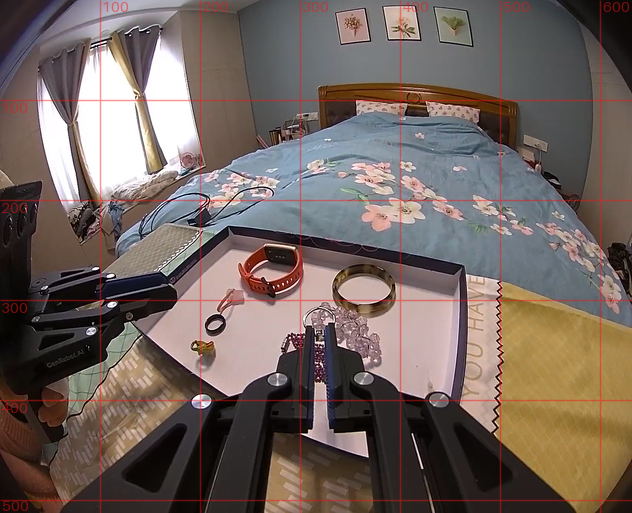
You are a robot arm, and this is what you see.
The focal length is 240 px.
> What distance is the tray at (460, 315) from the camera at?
7.0 inches
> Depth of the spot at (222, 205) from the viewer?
28.8 inches
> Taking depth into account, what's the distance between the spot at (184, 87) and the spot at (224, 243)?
96.3 inches
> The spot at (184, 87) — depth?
61.4 inches
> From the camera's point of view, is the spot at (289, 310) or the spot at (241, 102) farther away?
The spot at (241, 102)
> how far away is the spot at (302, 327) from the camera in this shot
8.3 inches
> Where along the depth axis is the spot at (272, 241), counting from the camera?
11.6 inches
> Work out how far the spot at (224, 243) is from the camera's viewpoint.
12.5 inches
